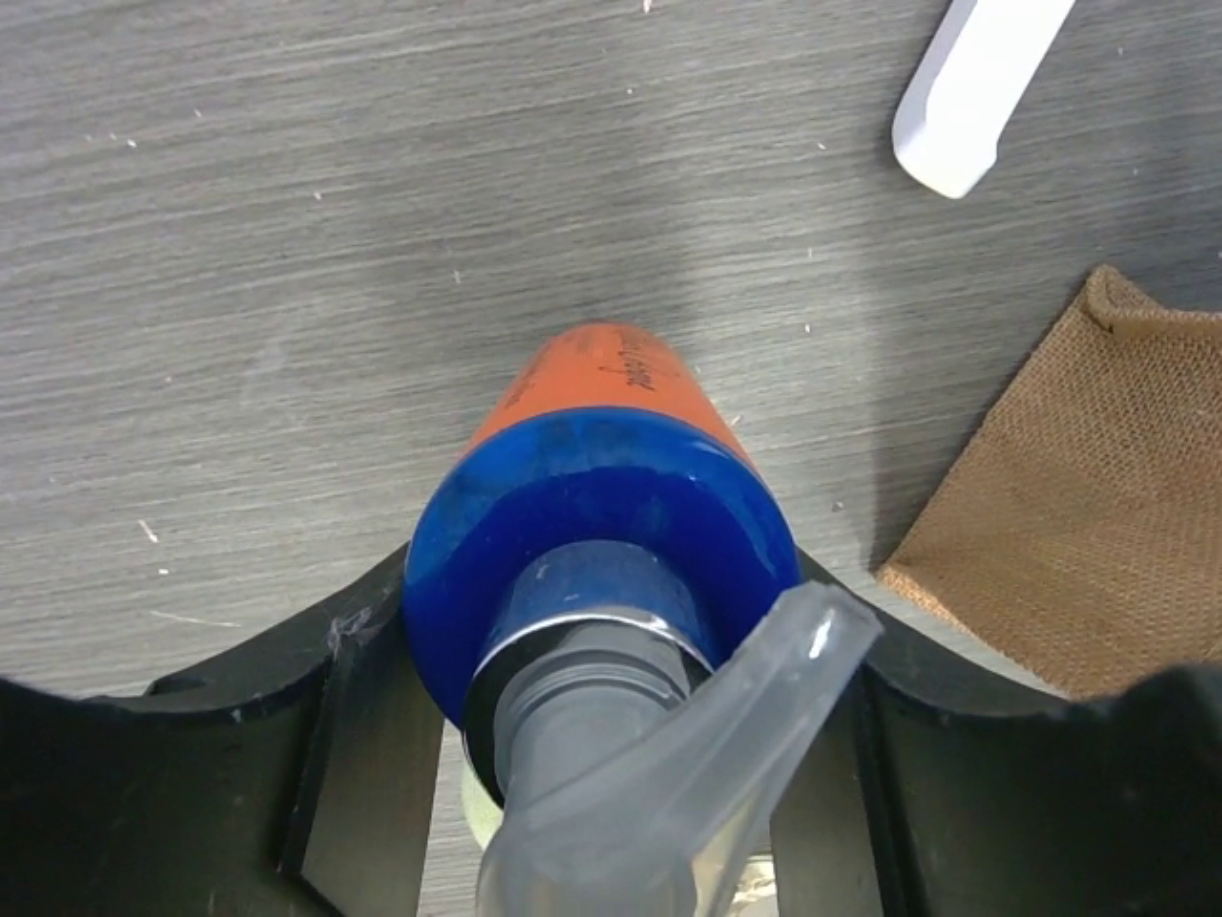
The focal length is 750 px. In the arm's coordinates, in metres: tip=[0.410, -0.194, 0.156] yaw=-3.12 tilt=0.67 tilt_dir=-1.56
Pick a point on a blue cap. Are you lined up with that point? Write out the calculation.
Blue cap: pixel (608, 411)
Where the gripper would land if lowered vertically: (600, 547)
Gap right in the image ≈ 0.001 m
Gap up in the image ≈ 0.032 m
Image right, in the arm's axes = (cos(yaw), sin(yaw)) = (cos(-3.12), sin(-3.12)) = (-1.000, -0.022)
Image up, in the arm's axes = (-sin(yaw), cos(yaw)) = (0.022, -1.000)
Move = gap right · image right + gap up · image up = 0.001 · (-1.000, -0.022) + 0.032 · (0.022, -1.000) = (0.000, -0.032) m
Target = tip + move = (0.410, -0.194) + (0.000, -0.032) = (0.410, -0.226) m
Length of the move = √(0.000² + (-0.032)²) = 0.032 m
Lined up (within 0.02 m)? 0.032 ≥ 0.02, so no
